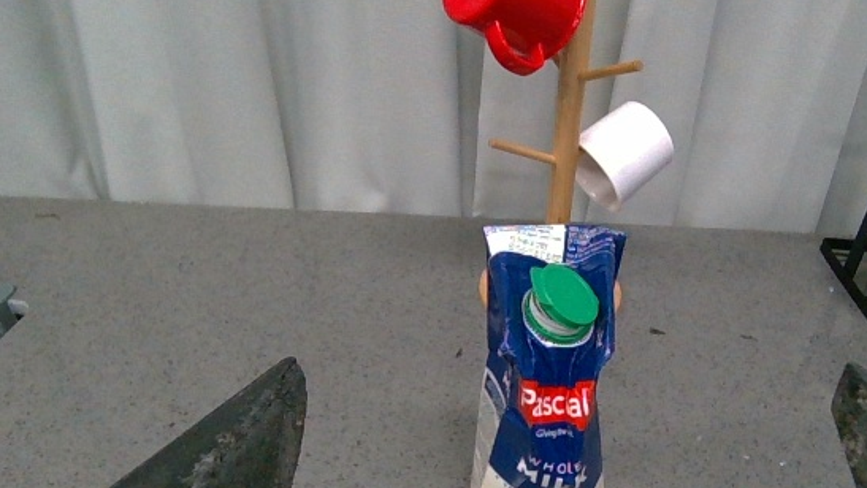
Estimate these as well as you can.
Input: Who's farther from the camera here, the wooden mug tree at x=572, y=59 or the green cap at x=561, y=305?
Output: The wooden mug tree.
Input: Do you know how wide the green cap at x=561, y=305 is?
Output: 3.0 cm.
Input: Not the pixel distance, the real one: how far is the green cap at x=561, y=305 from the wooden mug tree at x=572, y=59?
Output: 25.9 cm.
